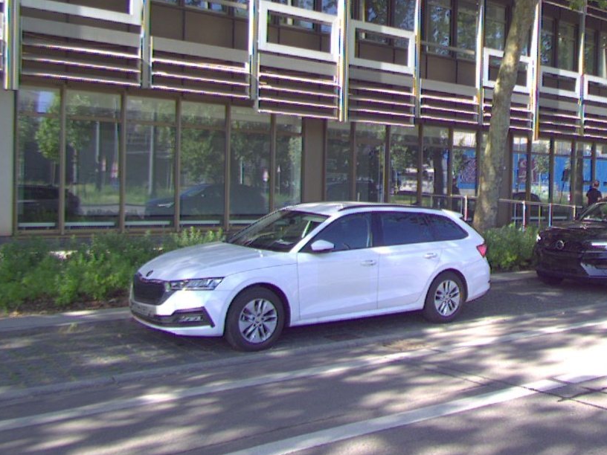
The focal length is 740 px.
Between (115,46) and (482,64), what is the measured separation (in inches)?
405

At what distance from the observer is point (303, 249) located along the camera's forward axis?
26.7ft

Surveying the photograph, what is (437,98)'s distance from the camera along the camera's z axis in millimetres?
21583

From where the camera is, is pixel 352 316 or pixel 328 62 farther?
pixel 328 62

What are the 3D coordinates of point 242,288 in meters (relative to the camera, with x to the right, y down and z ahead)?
(-0.59, 0.60, 7.76)

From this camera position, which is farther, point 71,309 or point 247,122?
point 247,122

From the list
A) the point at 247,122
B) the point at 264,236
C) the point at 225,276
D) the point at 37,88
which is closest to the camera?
the point at 225,276

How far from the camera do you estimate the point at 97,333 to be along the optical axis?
28.1 feet

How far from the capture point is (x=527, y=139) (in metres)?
24.9

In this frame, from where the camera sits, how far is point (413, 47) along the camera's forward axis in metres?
19.6

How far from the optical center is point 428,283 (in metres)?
9.00

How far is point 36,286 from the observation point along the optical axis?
954cm

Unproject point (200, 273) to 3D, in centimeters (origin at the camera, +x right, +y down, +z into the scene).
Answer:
(-100, 44, 768)

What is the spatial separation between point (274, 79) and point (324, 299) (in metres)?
11.3

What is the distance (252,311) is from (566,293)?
5982 millimetres

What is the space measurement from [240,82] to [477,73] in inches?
308

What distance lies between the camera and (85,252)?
453 inches

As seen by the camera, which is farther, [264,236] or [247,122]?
[247,122]

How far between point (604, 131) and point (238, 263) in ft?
67.4

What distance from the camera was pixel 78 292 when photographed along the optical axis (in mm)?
9936

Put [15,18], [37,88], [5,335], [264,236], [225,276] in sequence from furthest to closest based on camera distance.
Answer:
[37,88] > [15,18] > [264,236] > [5,335] > [225,276]

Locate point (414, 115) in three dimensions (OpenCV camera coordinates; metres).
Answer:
(3.24, -3.11, 21.08)

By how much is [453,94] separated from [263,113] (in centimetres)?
612
